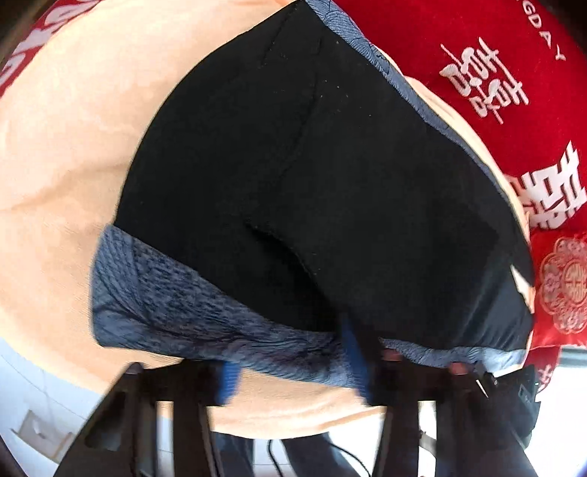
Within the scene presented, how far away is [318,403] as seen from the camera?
0.142 meters

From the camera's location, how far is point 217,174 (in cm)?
9.9

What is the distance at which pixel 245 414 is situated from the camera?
0.403ft

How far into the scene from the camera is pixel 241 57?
0.110 meters

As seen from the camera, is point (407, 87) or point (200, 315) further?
point (407, 87)

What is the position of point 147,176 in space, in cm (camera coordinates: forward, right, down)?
(8.3, -6.3, -2.7)

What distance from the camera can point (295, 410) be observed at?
136 mm

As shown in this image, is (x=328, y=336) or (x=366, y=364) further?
(x=328, y=336)

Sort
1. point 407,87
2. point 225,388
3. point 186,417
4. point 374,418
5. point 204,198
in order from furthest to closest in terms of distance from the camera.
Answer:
1. point 407,87
2. point 374,418
3. point 204,198
4. point 225,388
5. point 186,417

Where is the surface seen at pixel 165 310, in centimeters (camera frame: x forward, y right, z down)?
(7.6, -4.9, 2.7)

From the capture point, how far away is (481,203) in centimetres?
24.3

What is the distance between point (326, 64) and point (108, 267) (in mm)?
199

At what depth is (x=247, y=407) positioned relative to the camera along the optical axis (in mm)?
122

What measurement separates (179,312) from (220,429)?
11.9 cm

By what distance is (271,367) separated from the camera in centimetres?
9.3

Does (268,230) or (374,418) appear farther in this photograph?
(374,418)

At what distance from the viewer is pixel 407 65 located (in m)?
0.260

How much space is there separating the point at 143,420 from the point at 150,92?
0.556ft

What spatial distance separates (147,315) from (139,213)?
41mm

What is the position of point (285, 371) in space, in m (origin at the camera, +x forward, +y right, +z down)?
(0.096, -0.004, 0.062)

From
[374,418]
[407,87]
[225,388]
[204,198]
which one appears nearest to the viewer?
[225,388]

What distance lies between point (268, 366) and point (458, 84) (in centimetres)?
44.9

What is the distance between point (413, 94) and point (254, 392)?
373mm
